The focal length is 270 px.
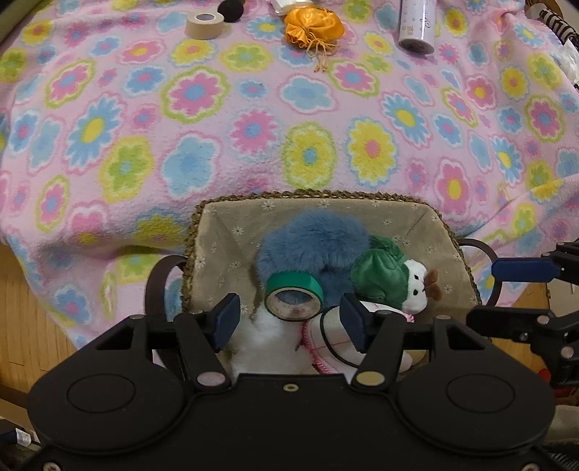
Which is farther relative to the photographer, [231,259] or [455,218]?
[455,218]

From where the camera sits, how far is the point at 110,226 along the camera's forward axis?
0.183m

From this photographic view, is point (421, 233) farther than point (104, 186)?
Yes

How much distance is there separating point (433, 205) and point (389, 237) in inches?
2.31

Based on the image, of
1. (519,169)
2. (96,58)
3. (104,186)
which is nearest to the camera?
(104,186)

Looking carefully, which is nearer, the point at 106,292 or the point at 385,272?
the point at 385,272

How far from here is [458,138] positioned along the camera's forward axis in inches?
11.05

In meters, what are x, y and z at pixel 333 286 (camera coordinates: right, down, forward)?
(0.035, 0.043, 0.226)

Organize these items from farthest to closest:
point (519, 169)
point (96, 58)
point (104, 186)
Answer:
point (519, 169)
point (96, 58)
point (104, 186)

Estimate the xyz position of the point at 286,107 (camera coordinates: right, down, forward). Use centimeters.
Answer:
(-0.6, -12.0, 23.2)

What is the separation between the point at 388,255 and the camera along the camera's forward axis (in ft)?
0.747

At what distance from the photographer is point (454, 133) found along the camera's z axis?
283mm

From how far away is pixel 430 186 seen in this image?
252mm

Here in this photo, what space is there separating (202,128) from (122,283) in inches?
6.75

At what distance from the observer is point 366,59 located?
303mm

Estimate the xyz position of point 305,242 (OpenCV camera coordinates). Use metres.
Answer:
(0.010, 0.005, 0.210)

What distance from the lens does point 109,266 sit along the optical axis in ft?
0.809

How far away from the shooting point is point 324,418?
0.157 ft

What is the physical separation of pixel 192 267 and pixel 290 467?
5.82 inches

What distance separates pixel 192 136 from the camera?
0.675ft

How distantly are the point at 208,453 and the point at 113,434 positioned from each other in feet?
0.069

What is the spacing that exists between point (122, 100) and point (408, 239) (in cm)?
32.6

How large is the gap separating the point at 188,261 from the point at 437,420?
0.164 metres
